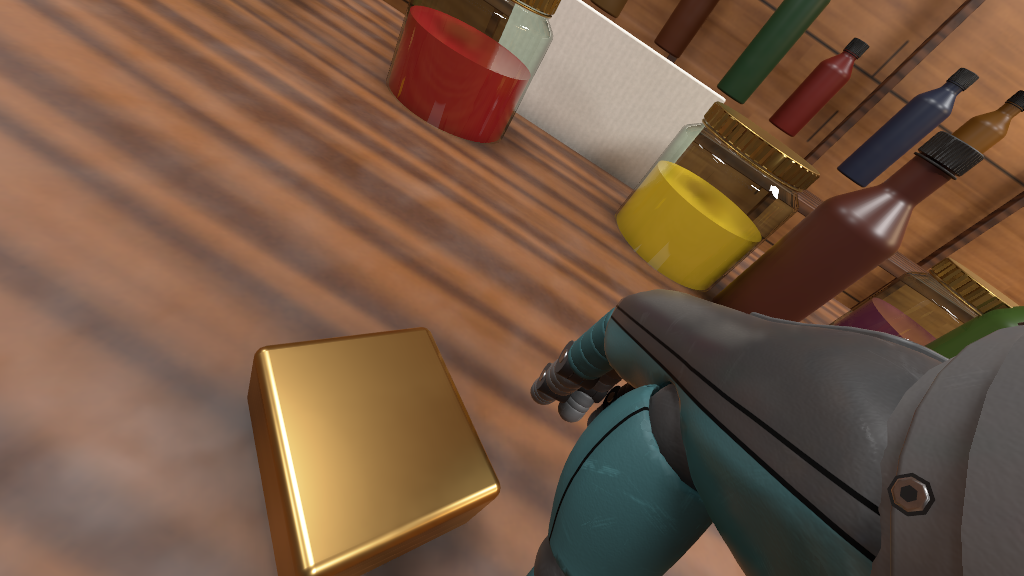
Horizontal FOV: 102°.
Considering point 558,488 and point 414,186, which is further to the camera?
point 414,186

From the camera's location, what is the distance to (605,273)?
43.2cm

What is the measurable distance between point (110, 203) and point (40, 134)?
0.06 meters

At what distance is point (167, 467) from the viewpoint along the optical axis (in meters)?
0.16

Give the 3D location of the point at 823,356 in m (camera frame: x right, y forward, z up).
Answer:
(0.045, 0.061, -0.010)

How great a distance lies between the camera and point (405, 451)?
0.17 meters

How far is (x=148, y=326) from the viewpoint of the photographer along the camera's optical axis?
190 mm

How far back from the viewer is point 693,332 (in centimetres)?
8.9

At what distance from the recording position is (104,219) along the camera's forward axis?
0.706 feet

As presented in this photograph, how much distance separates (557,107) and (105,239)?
22.37 inches

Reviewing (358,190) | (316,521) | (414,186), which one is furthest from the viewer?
(414,186)

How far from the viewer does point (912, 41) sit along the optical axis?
1514 millimetres

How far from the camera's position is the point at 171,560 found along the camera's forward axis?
0.468 ft

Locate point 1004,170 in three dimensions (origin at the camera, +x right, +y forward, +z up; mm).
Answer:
(1936, 1636, 462)

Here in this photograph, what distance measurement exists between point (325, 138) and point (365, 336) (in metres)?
0.24

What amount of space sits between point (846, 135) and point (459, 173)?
199.0 centimetres

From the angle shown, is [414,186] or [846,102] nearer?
[414,186]

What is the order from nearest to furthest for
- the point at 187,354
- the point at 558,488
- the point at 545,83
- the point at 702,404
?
the point at 702,404 < the point at 558,488 < the point at 187,354 < the point at 545,83

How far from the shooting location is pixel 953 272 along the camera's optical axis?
1.572ft

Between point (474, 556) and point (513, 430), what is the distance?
0.07 meters

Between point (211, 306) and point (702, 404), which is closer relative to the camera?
point (702, 404)

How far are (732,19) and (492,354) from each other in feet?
6.34

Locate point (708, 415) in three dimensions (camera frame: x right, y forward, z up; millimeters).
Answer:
(32, 69, -21)
